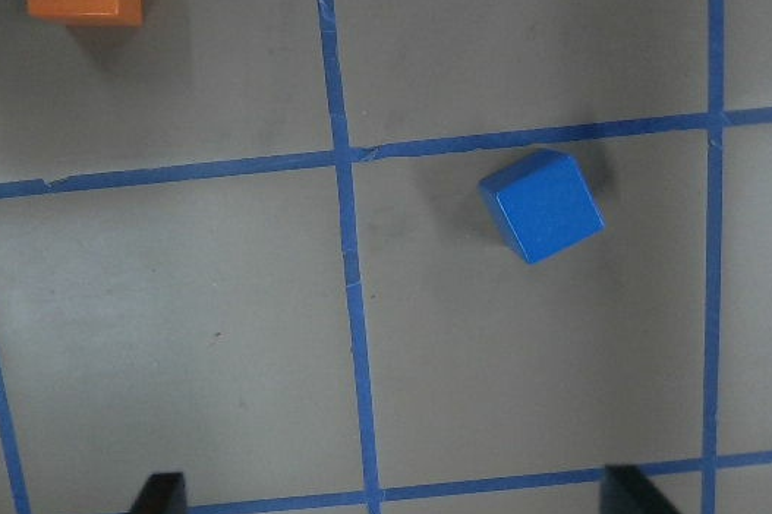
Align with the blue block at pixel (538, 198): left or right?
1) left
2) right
2) right
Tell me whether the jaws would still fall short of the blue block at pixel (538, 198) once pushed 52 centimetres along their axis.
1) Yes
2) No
2) No
